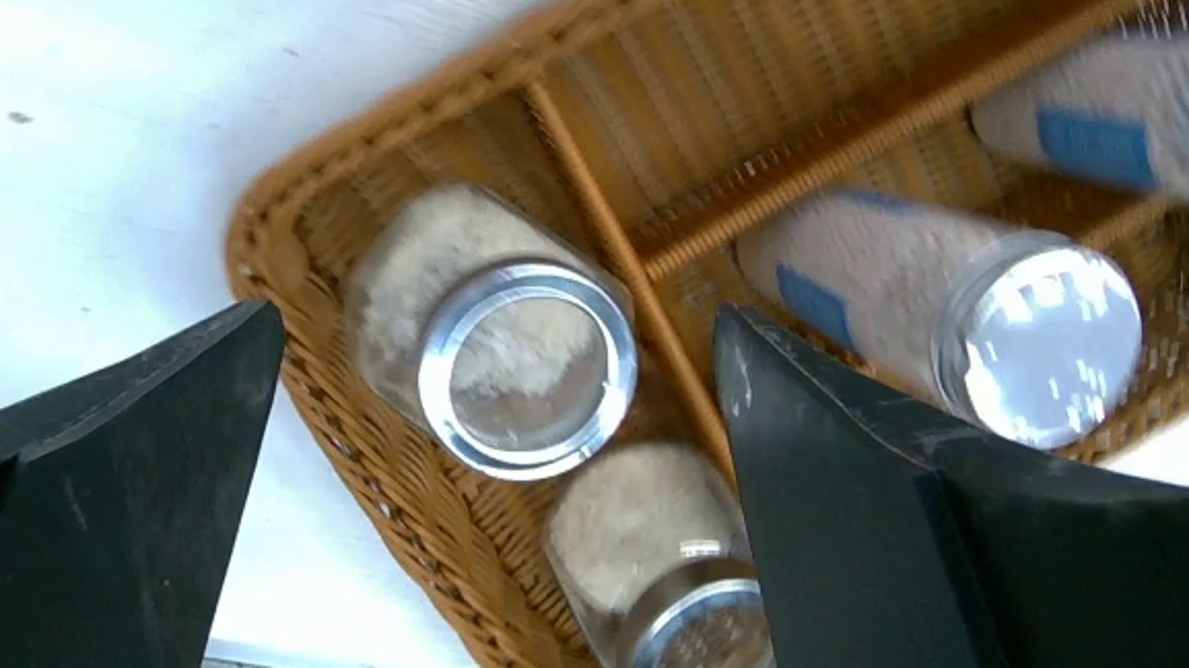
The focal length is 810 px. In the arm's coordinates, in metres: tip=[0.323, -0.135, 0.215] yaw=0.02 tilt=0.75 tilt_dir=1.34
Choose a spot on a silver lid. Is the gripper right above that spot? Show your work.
Silver lid: at (518, 281)
Spot straight below the gripper: (425, 216)
Gap right in the image ≈ 0.023 m
Gap up in the image ≈ -0.014 m
Image right, in the arm's axes = (cos(yaw), sin(yaw)) = (cos(0.02), sin(0.02)) = (1.000, 0.020)
Image up, in the arm's axes = (-sin(yaw), cos(yaw)) = (-0.020, 1.000)
Move = gap right × image right + gap up × image up = 0.023 × (1.000, 0.020) + (-0.014) × (-0.020, 1.000) = (0.023, -0.014) m
Goal = tip + move = (0.323, -0.135) + (0.023, -0.014) = (0.346, -0.149) m
Distance to move = √(0.023² + (-0.014)²) = 0.027 m
Lined up (within 0.02 m)? 0.027 ≥ 0.02, so no
